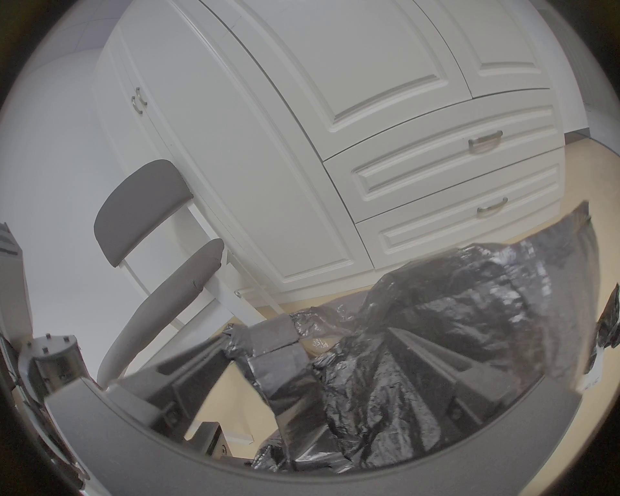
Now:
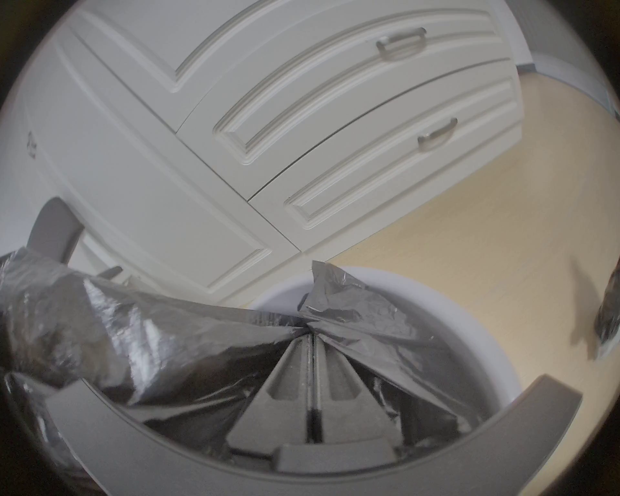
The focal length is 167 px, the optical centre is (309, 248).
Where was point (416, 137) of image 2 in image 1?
[477, 207]
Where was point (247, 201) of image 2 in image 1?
[354, 223]
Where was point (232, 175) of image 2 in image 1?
[352, 204]
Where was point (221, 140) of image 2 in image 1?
[354, 179]
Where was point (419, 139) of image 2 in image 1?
[479, 209]
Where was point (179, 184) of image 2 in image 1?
[309, 196]
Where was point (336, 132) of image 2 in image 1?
[428, 195]
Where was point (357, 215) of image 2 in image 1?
[423, 253]
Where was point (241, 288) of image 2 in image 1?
[313, 285]
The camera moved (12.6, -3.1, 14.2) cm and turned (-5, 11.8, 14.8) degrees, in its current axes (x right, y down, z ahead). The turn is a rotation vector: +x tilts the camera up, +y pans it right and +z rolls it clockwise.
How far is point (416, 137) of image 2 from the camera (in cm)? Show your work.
Same point in image 1: (477, 207)
Lens distortion: too large to triangulate
Estimated depth ≈ 25.0 cm
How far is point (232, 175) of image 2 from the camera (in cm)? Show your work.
Same point in image 1: (352, 204)
Lens distortion: too large to triangulate
Estimated depth ≈ 26.9 cm
